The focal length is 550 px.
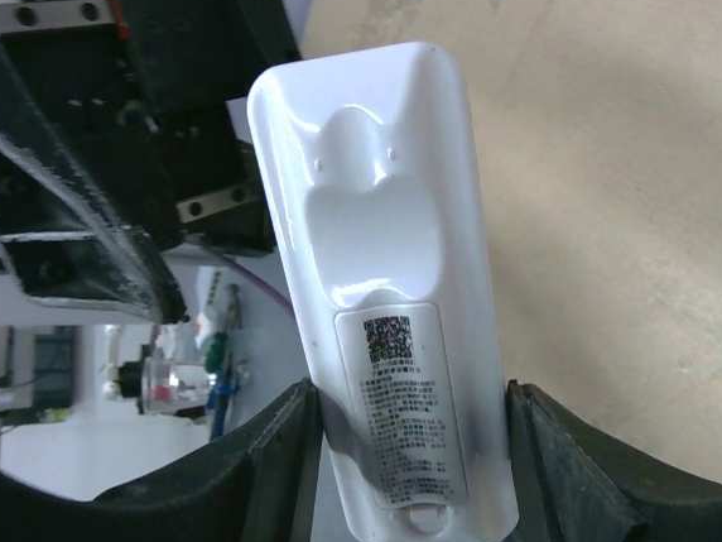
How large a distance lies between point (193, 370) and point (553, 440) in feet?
2.782

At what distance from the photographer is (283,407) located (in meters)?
0.111

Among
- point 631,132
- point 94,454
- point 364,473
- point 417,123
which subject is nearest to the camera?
point 417,123

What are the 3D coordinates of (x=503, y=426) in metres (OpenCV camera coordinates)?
(0.036, 0.039, 0.134)

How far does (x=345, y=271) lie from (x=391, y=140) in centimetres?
3.0

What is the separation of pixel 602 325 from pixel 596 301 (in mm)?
13

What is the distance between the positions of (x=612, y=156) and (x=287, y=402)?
21.7 centimetres

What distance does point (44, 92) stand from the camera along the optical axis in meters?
0.204

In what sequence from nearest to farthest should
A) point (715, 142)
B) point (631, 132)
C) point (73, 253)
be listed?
point (73, 253), point (715, 142), point (631, 132)

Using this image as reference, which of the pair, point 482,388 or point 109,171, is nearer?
point 482,388

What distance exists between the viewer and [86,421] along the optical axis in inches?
91.50

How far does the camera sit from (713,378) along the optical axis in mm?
210

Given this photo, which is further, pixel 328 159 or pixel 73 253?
pixel 73 253

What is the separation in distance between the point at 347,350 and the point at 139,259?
0.065 metres

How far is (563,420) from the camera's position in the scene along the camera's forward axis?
0.096 meters

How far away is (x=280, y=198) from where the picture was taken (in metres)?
0.124

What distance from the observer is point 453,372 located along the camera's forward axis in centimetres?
12.6

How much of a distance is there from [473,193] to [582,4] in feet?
0.727

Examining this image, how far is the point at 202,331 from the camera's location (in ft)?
2.941

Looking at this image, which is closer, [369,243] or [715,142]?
[369,243]

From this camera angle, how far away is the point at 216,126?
0.785ft

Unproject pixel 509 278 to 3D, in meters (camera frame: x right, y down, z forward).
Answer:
(0.089, 0.005, 0.322)

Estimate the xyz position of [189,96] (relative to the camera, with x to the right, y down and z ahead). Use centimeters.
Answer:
(-6.5, -6.7, 21.9)
